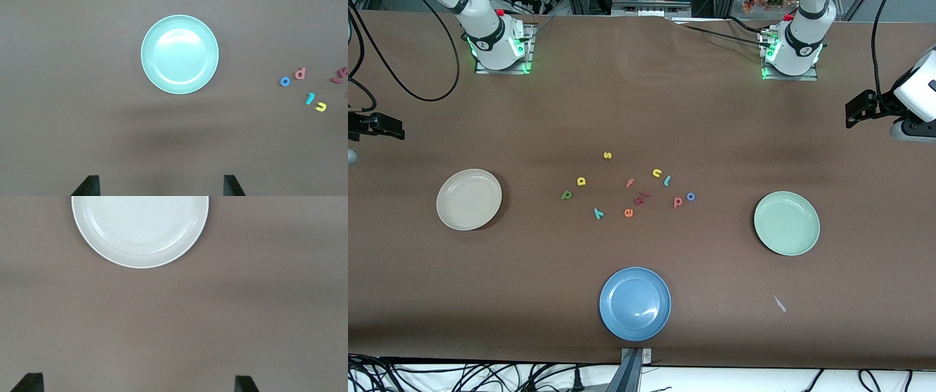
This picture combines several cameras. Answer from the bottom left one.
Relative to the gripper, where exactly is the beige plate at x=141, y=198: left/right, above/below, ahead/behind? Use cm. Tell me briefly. Head 1.9 centimetres left, 11.9 centimetres up and 33.8 centimetres forward.
